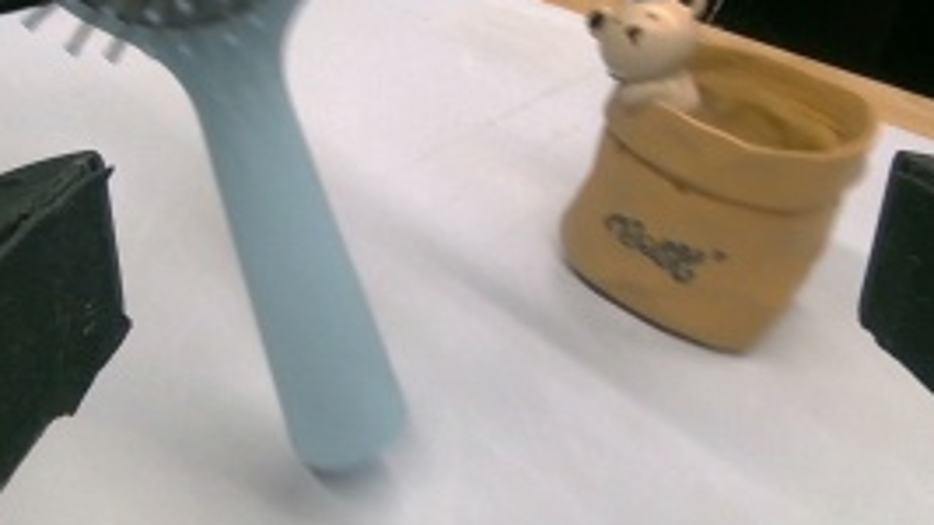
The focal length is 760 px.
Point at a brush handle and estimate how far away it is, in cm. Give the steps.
Pixel: (320, 337)
Edge pixels: (242, 270), (342, 237)
Size in pixels = √((342 - 242)² + (270 - 237)²) = 105 px
Actual size ≈ 2.4 cm
Distance from the camera = focal length × actual size / size in pixels = 760 × 2.4 / 105 = 17.4 cm
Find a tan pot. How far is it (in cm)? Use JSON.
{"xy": [697, 222], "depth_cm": 22.3}
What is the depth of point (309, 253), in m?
0.171
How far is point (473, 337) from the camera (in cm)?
24.7
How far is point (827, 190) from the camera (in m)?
0.213
